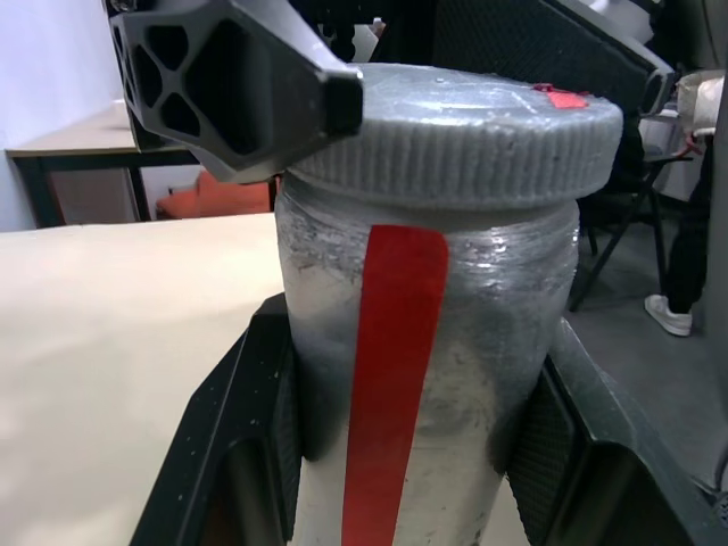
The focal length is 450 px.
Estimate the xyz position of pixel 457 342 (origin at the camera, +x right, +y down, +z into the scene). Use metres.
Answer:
(0.012, 0.009, 0.058)

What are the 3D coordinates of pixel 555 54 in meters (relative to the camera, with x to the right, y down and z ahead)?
(0.032, -0.037, 0.075)

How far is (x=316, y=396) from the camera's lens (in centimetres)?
6.8

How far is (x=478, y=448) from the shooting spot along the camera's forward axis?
68mm

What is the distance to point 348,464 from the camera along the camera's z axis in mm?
68

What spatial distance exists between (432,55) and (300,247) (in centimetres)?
6.4

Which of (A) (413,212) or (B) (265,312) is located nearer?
(A) (413,212)

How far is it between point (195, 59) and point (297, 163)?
2.0cm

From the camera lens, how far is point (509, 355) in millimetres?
61

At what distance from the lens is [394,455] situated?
6.5 cm

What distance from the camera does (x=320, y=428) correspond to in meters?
0.07

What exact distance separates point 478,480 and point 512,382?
0.02 metres

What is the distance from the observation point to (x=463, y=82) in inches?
2.61

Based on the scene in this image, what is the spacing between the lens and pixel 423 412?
62 millimetres

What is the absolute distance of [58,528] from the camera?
0.756ft

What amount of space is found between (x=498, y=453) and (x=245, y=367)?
4.2 centimetres

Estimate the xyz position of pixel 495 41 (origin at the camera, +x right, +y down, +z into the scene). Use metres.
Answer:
(0.025, -0.044, 0.084)

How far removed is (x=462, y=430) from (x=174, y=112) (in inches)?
2.49

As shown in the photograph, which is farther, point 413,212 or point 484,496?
point 484,496
